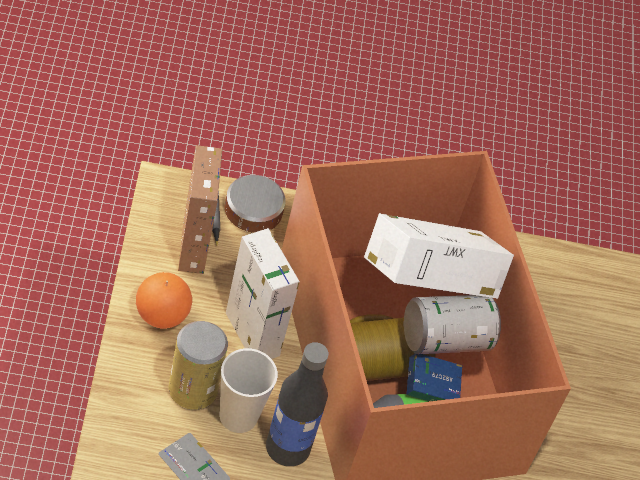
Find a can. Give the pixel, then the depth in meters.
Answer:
[452,324], 2.255 meters

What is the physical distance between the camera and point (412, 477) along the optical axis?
227.6cm

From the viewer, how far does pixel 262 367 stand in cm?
227.4

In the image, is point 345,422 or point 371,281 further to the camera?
point 371,281

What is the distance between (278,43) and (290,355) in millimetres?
1563

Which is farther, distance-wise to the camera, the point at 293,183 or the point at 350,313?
the point at 293,183

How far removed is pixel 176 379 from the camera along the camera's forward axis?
2.280 meters

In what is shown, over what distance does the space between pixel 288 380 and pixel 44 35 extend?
1764 mm

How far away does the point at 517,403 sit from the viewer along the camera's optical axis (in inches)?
85.48

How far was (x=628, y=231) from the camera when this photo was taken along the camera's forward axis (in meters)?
3.688

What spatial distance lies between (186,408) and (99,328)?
1.048 m

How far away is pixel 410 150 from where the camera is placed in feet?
12.214

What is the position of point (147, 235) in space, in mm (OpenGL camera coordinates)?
(-244, 6, -2477)

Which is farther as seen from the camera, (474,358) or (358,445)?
(474,358)

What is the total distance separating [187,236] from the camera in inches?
93.84

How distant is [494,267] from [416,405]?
0.835 ft

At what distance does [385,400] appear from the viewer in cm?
228.2

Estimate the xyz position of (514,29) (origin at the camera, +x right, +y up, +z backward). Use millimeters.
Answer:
(443, 479, -3988)
